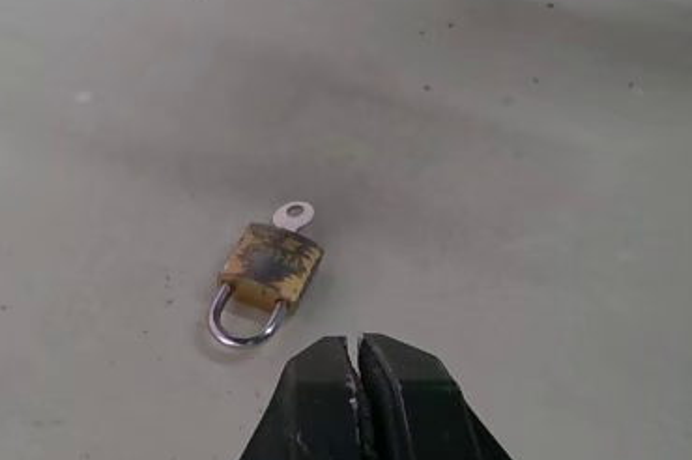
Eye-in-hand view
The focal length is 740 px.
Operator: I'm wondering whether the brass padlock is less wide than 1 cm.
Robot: No.
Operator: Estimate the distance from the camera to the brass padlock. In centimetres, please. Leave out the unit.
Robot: 20.1
